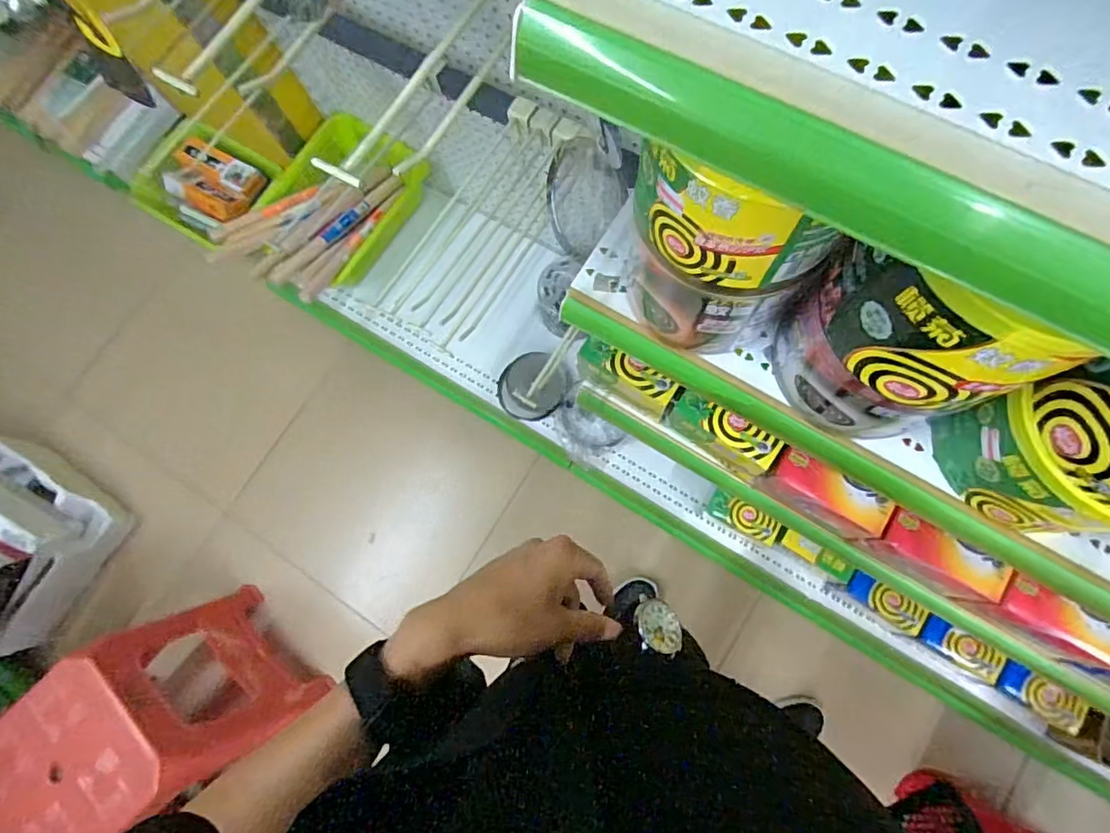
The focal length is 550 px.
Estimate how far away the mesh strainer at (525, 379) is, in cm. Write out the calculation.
Endpoints: (496, 385), (571, 385)
Real span: about 16.2 cm
Span in the image = 571 - 496 = 75 px
Distance from the camera = focal length * real span / span in the image = 550 * 16.2 / 75 = 118.8 cm
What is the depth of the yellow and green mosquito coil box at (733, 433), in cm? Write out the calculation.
Endpoints: (673, 405), (775, 465)
Real span: about 14.8 cm
Span in the image = sqrt((775 - 673)^2 + (465 - 405)^2) = 118 px
Distance from the camera = focal length * real span / span in the image = 550 * 14.8 / 118 = 69.0 cm
